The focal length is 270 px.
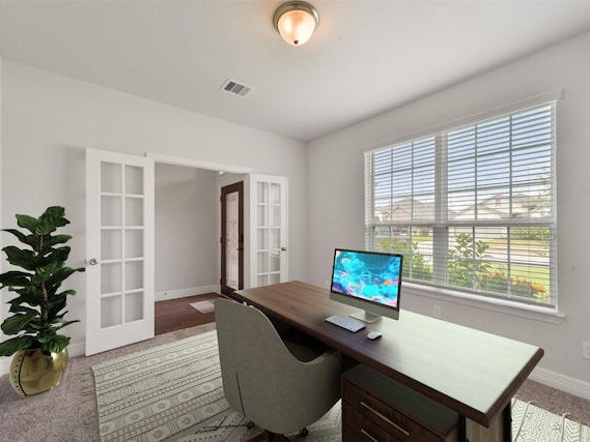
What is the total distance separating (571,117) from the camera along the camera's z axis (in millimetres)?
2161

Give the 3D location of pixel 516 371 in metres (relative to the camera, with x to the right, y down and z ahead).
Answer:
(0.86, 0.59, 1.06)

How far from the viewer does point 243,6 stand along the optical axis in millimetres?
1771

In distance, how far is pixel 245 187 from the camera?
4.00 m

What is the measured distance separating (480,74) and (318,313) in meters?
2.75

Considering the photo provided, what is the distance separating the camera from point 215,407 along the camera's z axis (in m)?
1.88

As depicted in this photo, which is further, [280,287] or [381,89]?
[381,89]

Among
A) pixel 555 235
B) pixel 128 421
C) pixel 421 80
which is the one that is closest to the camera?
pixel 128 421

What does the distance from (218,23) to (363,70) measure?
135cm

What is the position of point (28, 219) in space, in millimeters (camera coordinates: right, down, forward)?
(-2015, -7, 1946)

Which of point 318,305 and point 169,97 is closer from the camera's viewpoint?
point 318,305

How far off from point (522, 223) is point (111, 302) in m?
4.04

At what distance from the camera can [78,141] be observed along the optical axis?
8.63 feet

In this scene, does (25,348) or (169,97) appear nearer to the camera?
(25,348)

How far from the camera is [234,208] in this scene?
4781mm

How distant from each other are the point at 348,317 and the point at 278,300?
0.55 metres

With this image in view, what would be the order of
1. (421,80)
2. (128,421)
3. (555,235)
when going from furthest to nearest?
(421,80), (555,235), (128,421)

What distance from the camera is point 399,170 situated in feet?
10.9

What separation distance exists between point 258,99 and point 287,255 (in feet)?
7.67

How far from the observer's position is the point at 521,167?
2.40m

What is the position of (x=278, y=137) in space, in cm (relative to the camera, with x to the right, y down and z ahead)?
(-28, -136, 431)

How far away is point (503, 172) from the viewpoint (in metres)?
2.50

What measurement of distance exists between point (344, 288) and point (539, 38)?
250 cm
